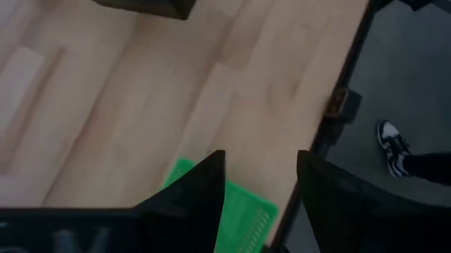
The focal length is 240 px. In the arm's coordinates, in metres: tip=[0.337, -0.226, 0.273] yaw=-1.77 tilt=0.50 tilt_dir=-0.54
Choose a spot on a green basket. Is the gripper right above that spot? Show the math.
Green basket: pixel (240, 212)
Spot straight below the gripper: (217, 154)
Gap right in the image ≈ 0.038 m
Gap up in the image ≈ -0.091 m
Image right, in the arm's axes = (cos(yaw), sin(yaw)) = (cos(-1.77), sin(-1.77)) = (-0.198, -0.980)
Image up, in the arm's axes = (-sin(yaw), cos(yaw)) = (0.980, -0.198)
Move = gap right · image right + gap up · image up = 0.038 · (-0.198, -0.980) + (-0.091) · (0.980, -0.198) = (-0.097, -0.019) m
Goal = tip + move = (0.337, -0.226) + (-0.097, -0.019) = (0.240, -0.245) m
Distance to move = √((-0.097)² + (-0.019)²) = 0.099 m
Lined up (within 0.02 m)? 0.099 ≥ 0.02, so no
